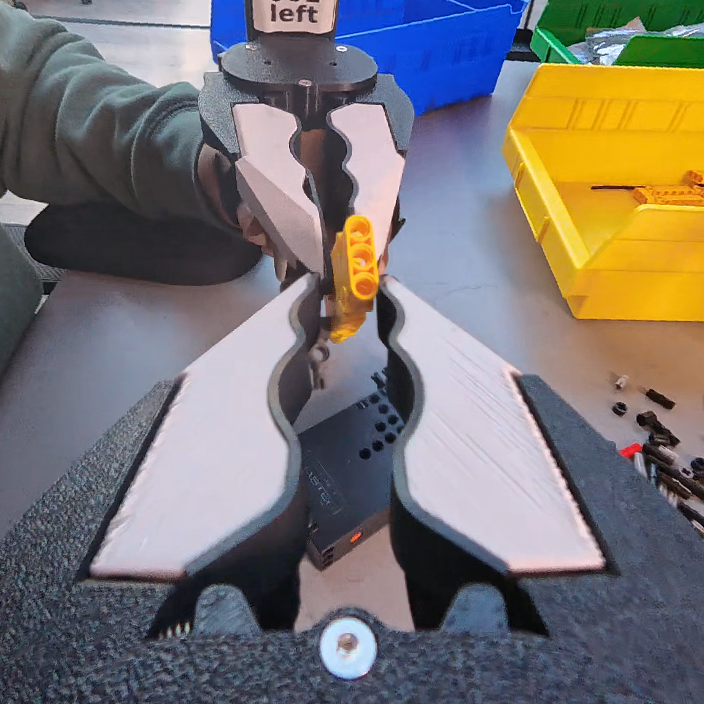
Input: Which has the lower depth value, the surface at 390,369 or the surface at 562,270?
Output: the surface at 390,369
Input: The surface at 558,533: less than 0.04 meters from camera? Answer yes or no.
Output: no
Input: the depth at the surface at 555,445? Give it in metres. No need to be exact.
Output: 0.08 meters
